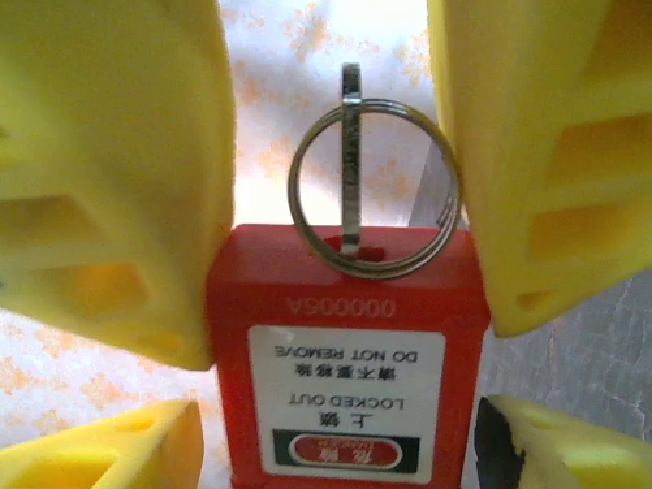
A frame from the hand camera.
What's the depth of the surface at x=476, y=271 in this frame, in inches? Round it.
Roughly 3 in
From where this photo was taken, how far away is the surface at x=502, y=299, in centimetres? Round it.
Roughly 6 cm
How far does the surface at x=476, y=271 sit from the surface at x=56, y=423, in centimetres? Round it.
Roughly 79 cm
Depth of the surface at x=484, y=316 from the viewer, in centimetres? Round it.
Roughly 7 cm
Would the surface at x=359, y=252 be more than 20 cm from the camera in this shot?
No
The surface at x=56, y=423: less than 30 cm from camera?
No
